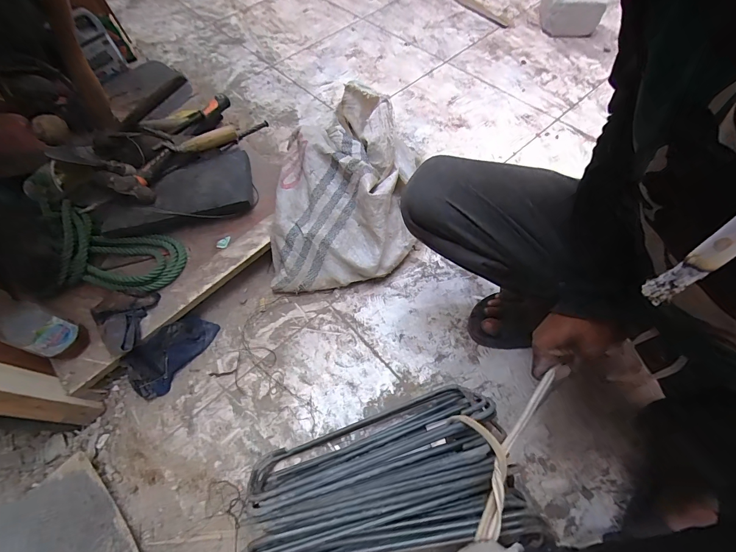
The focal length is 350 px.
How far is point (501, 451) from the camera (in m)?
0.396
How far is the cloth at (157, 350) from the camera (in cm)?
64.2
